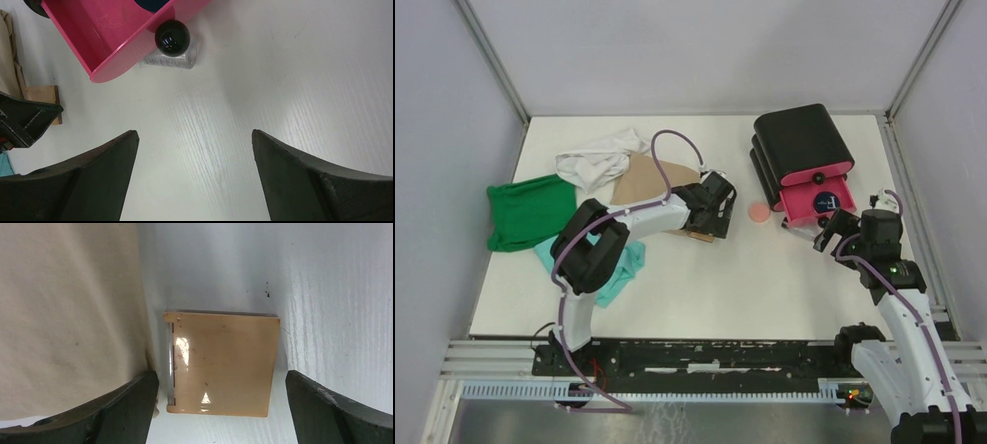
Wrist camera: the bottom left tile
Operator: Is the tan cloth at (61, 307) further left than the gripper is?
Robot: yes
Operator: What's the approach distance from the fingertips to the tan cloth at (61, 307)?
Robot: 12 mm
